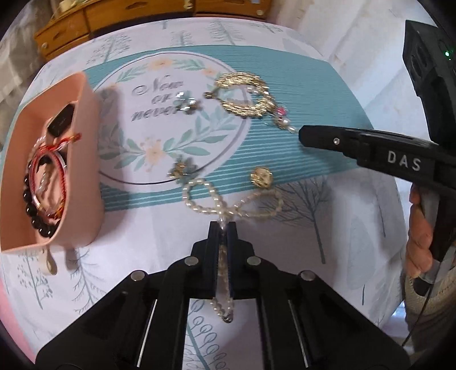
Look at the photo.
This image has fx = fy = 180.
Question: Do you know how wide the gold round brooch is? No need to be exact.
Answer: 20 millimeters

Question: distance camera the table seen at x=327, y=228
No need to be exact.
Answer: 142 millimeters

Question: What depth does the camera see the gold hair comb at? No need to be exact.
Answer: 180 millimeters

Question: How far away from the viewer does the pink tray sit? No need to be exact.
Answer: 112 millimeters

